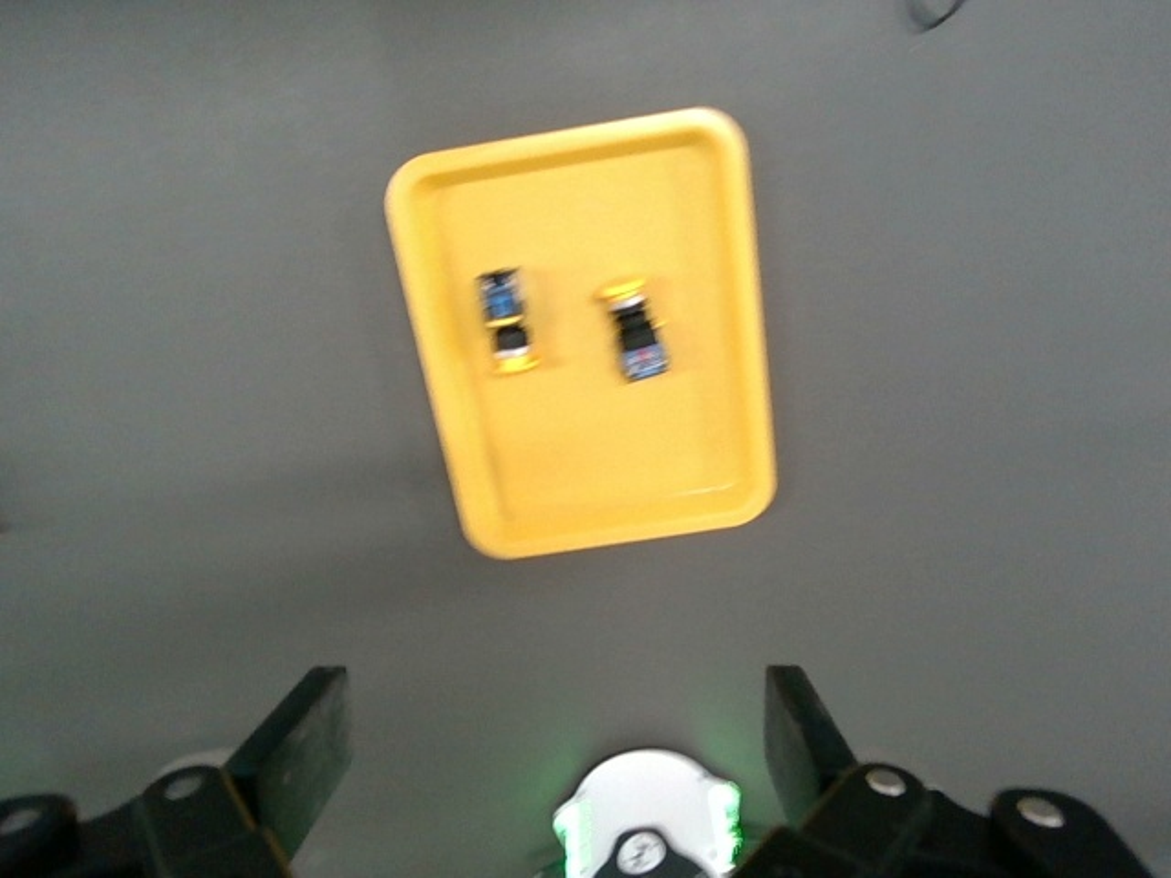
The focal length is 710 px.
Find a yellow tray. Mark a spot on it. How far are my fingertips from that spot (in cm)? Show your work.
Where the fingertips would meet: at (543, 699), depth ≈ 16.4 cm
Yellow tray: at (568, 456), depth ≈ 61.7 cm
Forward = object depth - fingertip depth = 61.7 - 16.4 = 45.3 cm
Right of the fingertips ≈ -0.9 cm
Down from the fingertips ≈ -4.7 cm
Total distance = √(forward² + right² + down²) = √(45.3² + (-0.9)² + (-4.7)²) = 45.6 cm
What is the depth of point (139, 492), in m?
0.63
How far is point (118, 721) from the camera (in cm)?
71.6
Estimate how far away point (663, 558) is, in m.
0.65
